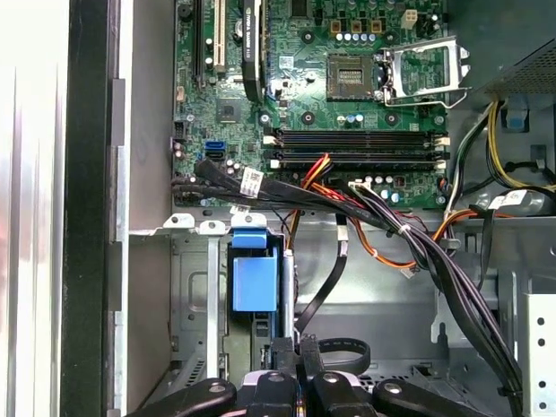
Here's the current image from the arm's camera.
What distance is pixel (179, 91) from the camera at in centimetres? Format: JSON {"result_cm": 31.5}
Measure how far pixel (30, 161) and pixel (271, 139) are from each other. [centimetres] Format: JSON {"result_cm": 23.0}
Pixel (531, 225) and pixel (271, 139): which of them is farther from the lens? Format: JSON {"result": "pixel (271, 139)"}
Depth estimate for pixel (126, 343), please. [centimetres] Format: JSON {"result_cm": 16.1}
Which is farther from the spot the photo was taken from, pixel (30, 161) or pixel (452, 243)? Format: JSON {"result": "pixel (30, 161)"}
